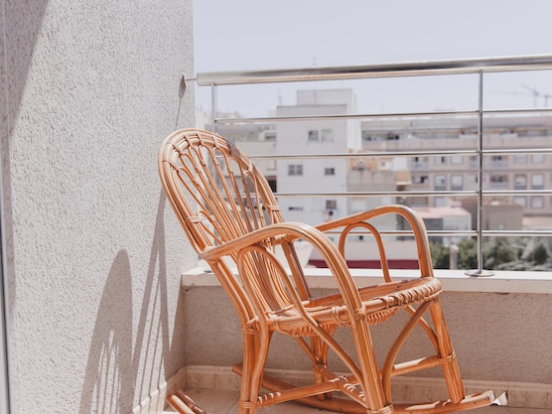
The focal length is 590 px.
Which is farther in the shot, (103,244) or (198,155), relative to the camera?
(198,155)

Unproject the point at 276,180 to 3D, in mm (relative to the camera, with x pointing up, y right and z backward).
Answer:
(1079, 21, -23660)

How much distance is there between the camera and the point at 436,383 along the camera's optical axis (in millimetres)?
2124

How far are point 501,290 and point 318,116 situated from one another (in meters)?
0.92

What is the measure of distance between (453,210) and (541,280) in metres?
22.1

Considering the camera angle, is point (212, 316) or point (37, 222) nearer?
point (37, 222)

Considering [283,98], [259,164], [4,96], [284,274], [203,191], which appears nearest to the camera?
[4,96]

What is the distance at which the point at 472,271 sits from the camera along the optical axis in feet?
7.01

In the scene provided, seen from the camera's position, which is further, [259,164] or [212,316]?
[259,164]

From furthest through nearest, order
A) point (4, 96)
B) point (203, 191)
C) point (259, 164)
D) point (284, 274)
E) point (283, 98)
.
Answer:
1. point (283, 98)
2. point (259, 164)
3. point (203, 191)
4. point (284, 274)
5. point (4, 96)

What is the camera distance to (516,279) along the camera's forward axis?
2.02 meters

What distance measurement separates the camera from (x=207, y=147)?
2024mm

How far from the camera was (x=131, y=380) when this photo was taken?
72.8 inches

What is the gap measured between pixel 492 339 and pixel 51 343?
1.47 metres

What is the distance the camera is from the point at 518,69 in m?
2.00

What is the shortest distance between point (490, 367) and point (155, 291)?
1223mm

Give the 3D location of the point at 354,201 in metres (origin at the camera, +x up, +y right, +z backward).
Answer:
(0.26, 3.38, -25.11)

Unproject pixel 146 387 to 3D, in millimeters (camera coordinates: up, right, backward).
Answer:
(-600, -430, -1960)

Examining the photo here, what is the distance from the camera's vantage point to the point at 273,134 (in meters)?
25.9

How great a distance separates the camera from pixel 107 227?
1706 millimetres

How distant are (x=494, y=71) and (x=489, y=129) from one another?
1025 inches

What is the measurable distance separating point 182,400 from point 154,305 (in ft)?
1.10

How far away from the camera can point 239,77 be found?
2.23 meters
